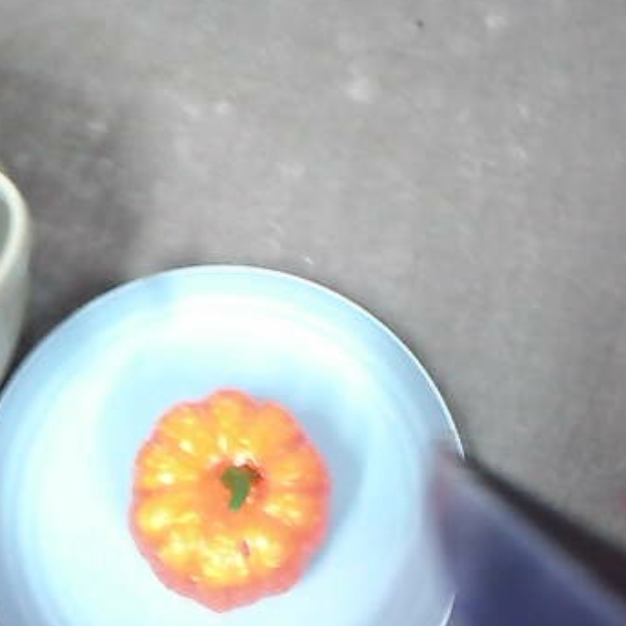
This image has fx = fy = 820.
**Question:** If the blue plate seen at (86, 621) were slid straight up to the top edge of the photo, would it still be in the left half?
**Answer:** yes

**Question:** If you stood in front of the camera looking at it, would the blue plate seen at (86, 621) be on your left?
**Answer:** no

